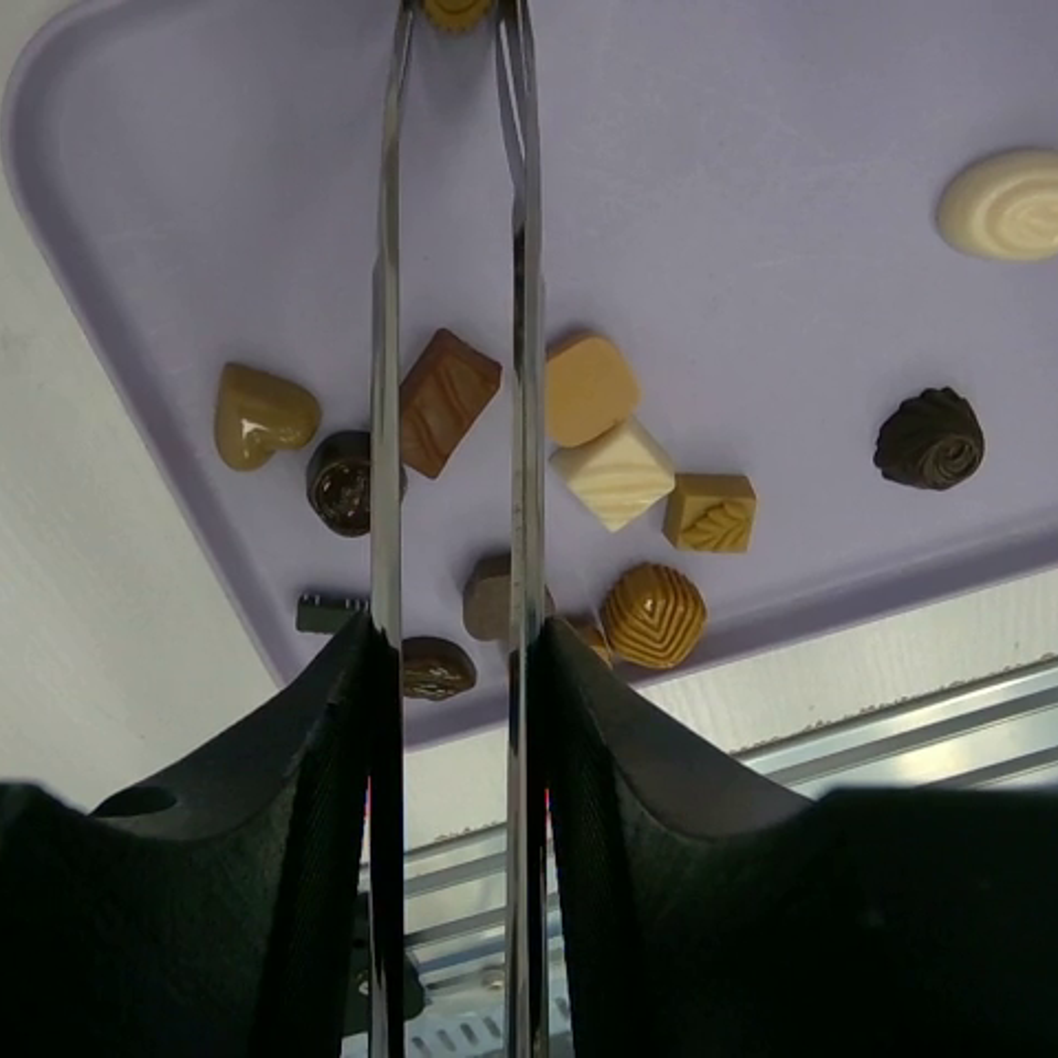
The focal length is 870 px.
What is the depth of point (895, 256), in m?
0.228
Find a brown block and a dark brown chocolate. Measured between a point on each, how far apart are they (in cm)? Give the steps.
Brown block: at (710, 508), depth ≈ 24.8 cm
Dark brown chocolate: at (338, 468), depth ≈ 23.4 cm
Offset in the image plane ≈ 10.5 cm
Depth offset = 24.8 − 23.4 = 1.4 cm
Total distance = √(offset in the image plane² + depth offset²) = √(10.5² + 1.4²) = 10.6 cm
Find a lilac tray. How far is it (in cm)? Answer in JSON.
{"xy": [750, 155], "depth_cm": 21.4}
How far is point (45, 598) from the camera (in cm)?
26.7
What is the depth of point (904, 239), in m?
0.226
